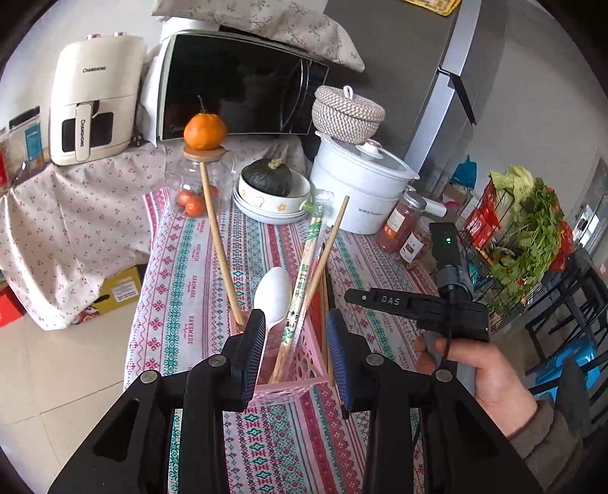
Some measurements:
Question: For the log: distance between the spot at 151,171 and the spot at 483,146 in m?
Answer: 3.048

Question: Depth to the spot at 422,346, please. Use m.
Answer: 0.202

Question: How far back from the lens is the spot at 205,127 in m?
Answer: 0.344

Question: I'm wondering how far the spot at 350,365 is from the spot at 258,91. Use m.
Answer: 0.615

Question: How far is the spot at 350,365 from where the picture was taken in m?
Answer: 0.077

